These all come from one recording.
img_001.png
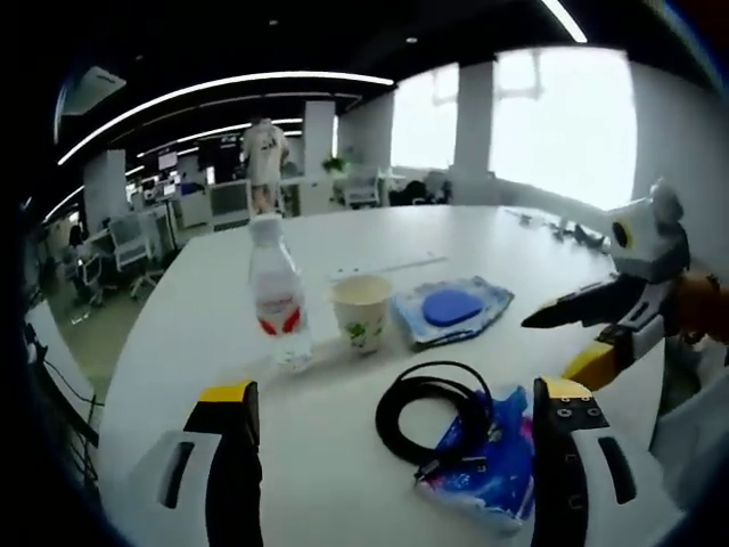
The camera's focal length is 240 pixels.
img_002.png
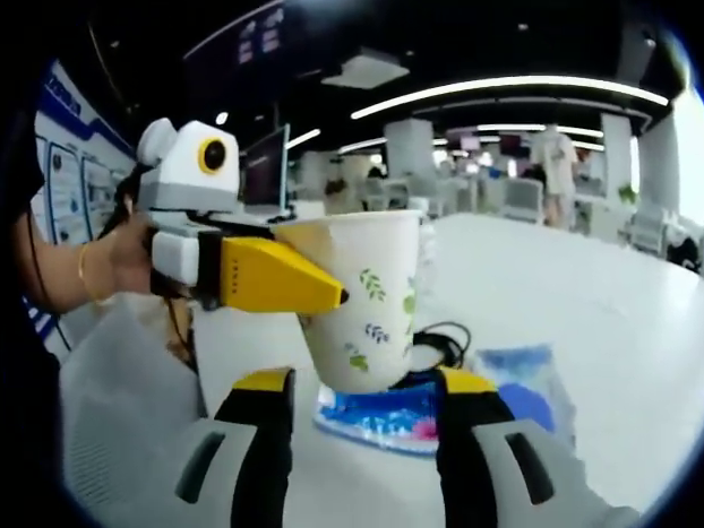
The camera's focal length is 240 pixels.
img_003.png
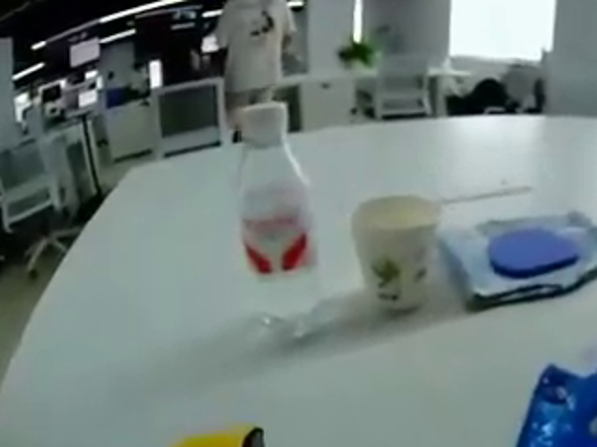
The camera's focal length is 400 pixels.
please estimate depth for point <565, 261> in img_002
about 45.7 cm
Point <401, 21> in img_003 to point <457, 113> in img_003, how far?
about 319.6 cm
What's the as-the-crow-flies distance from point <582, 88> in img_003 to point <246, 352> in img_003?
about 162.4 cm
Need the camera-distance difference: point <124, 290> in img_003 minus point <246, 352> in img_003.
about 12.5 cm
